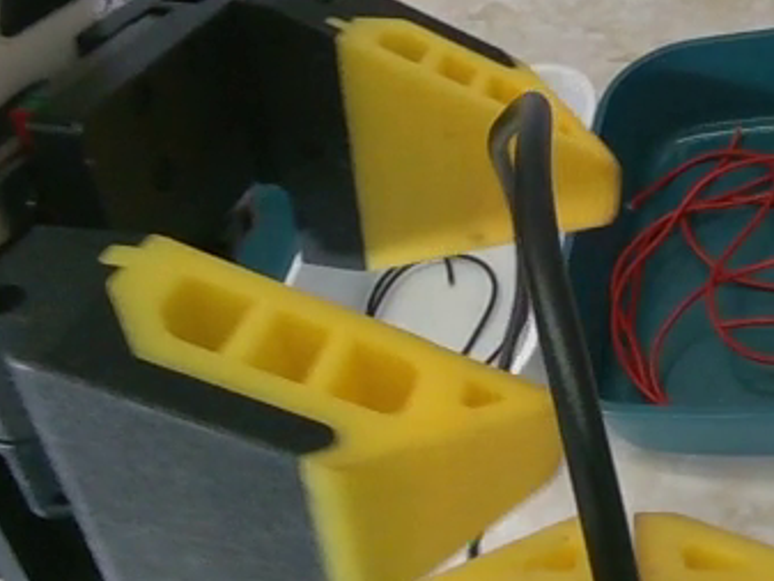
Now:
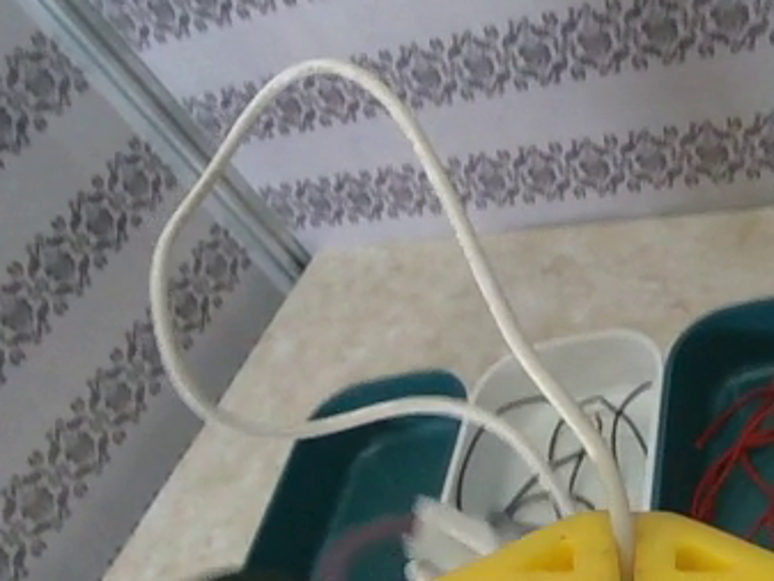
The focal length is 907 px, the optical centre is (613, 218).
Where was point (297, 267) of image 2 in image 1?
hidden
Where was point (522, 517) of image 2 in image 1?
[407, 281]
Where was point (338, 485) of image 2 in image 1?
hidden
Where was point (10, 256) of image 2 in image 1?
out of view
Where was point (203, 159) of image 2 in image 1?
out of view
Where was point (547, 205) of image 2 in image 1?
out of view
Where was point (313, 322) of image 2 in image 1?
hidden
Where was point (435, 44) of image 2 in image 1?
out of view
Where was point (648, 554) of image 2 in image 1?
on the gripper
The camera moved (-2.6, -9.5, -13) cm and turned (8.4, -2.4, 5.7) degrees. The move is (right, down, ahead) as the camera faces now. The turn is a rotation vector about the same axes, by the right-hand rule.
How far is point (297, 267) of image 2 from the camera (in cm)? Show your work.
In image 1: hidden, so can't triangulate
Depth by eye ≈ 110.3 cm
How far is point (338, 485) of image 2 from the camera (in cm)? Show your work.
In image 1: hidden, so can't triangulate
Depth by eye ≈ 77.5 cm
